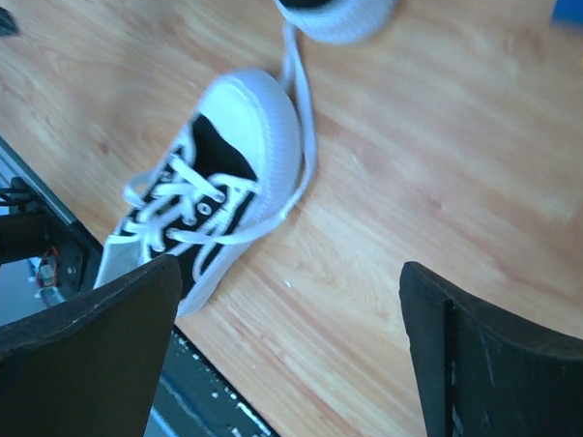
the point at [261, 373] to the point at [231, 130] depth separation	84mm
depth reading for the point at [566, 235]	222mm
camera-to-point at [502, 172] distance	236mm
the point at [149, 44] distance from viewpoint	399mm
